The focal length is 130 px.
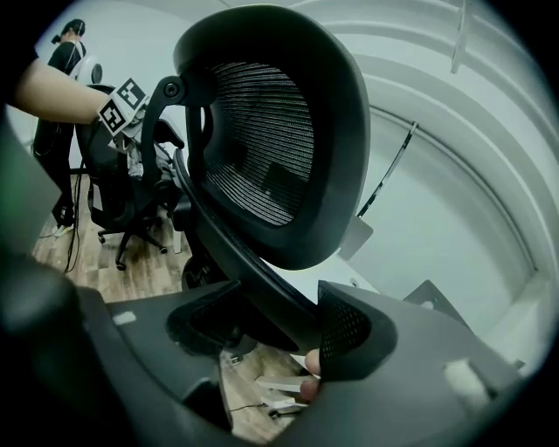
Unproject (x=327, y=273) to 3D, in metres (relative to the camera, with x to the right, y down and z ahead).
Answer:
(0.209, 0.234, 0.537)

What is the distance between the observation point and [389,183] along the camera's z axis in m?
0.719

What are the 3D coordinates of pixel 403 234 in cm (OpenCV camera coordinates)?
(81.9, 9.4, 69.0)

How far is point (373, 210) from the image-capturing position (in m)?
0.808

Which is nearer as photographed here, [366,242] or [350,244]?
[350,244]

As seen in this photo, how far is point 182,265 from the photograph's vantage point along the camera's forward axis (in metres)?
0.917

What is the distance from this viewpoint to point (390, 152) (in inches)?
26.78

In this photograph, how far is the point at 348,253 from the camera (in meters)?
0.671

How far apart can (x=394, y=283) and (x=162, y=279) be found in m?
1.694

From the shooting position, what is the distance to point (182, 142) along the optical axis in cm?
24.1

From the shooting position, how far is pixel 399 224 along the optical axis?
0.703 meters

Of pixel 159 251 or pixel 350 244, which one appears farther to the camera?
pixel 159 251

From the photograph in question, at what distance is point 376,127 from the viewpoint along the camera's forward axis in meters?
0.701

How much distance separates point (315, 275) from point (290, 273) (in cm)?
12.1

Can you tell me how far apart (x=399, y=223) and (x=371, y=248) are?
257mm

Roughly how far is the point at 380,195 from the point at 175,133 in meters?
1.075
